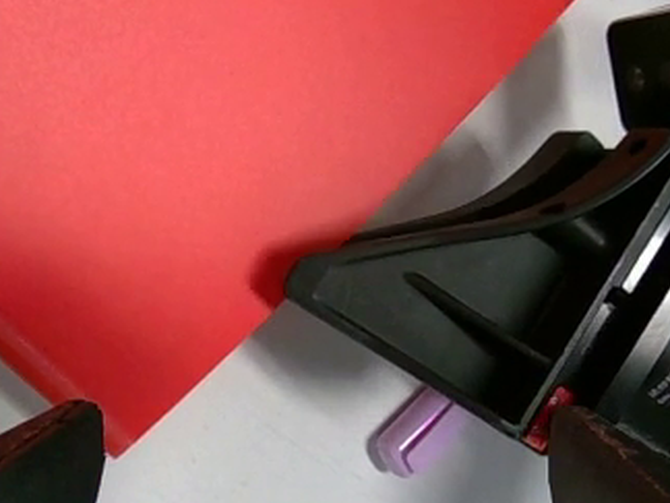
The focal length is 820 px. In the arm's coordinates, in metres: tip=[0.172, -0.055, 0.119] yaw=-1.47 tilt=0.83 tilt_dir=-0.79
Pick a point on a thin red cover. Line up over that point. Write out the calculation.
Thin red cover: pixel (174, 48)
Going straight down, the gripper lands at: (109, 290)
Offset right in the image ~ 0.025 m
Offset up in the image ~ 0.059 m
Image right, in the arm's axes = (cos(yaw), sin(yaw)) = (cos(-1.47), sin(-1.47)) = (0.101, -0.995)
Image up, in the arm's axes = (-sin(yaw), cos(yaw)) = (0.995, 0.101)
Move = offset right * image right + offset up * image up = 0.025 * (0.101, -0.995) + 0.059 * (0.995, 0.101) = (0.061, -0.019) m
Goal = tip + move = (0.172, -0.055) + (0.061, -0.019) = (0.233, -0.074) m
Distance to move = sqrt(0.061**2 + (-0.019)**2) = 0.064 m
Lined up before moving (within 0.02 m)? 0.064 >= 0.02, so no
